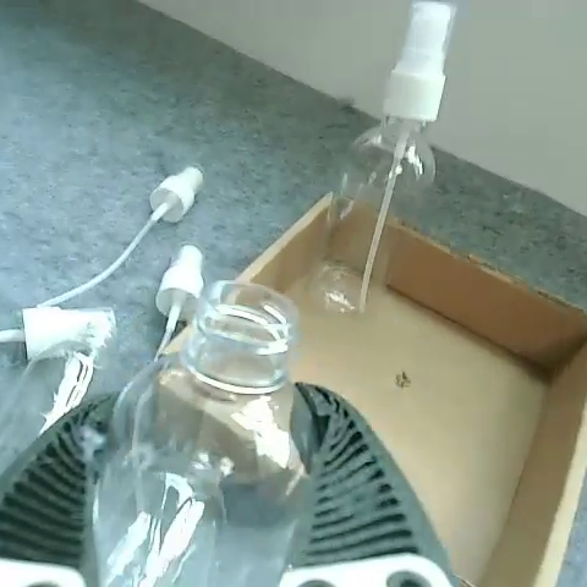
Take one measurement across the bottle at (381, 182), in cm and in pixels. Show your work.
Actual size ~ 14.4 cm
Opposite edges: (326, 308), (449, 32)
Size in pixels = sqrt((449 - 326)**2 + (308 - 32)**2) = 302 px
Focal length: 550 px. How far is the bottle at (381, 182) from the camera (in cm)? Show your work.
Distance from the camera = focal length * actual size / size in pixels = 550 * 14.4 / 302 = 26.2 cm
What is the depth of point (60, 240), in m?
0.314
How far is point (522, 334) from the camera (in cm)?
28.8
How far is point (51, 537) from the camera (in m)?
0.083
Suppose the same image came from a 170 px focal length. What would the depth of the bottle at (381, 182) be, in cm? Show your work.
Distance from the camera = focal length * actual size / size in pixels = 170 * 14.4 / 302 = 8.1 cm
